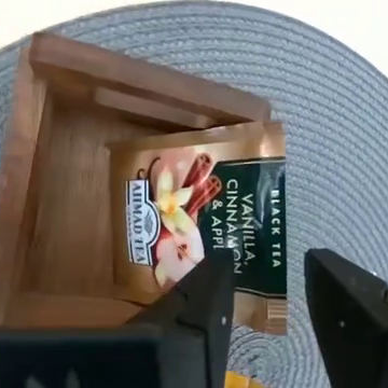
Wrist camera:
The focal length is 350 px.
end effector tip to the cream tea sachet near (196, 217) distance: 2.6 cm
